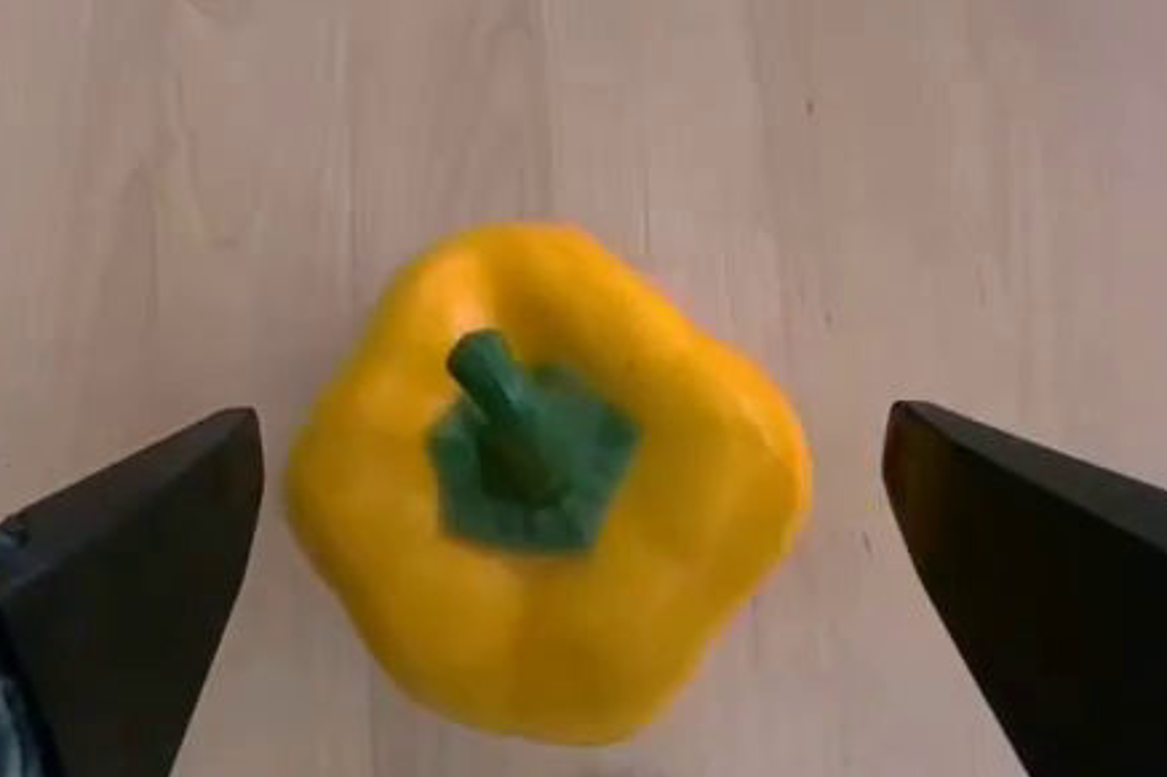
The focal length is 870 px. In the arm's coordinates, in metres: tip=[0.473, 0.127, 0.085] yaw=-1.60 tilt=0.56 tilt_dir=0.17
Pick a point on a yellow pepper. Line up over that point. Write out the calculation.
Yellow pepper: at (546, 481)
Where the gripper would land: (564, 457)
Error right in the image ≈ -0.003 m
Error up in the image ≈ -0.003 m
Image right, in the arm's axes = (cos(yaw), sin(yaw)) = (cos(-1.60), sin(-1.60)) = (-0.029, -1.000)
Image up, in the arm's axes = (-sin(yaw), cos(yaw)) = (1.000, -0.029)
Move = error right × image right + error up × image up = -0.003 × (-0.029, -1.000) + (-0.003) × (1.000, -0.029) = (-0.003, 0.003) m
New position = tip + move = (0.473, 0.127) + (-0.003, 0.003) = (0.470, 0.130) m
Length of the move = √((-0.003)² + 0.003²) = 0.004 m
Lined up before moving (within 0.02 m)? 0.004 < 0.02, so yes
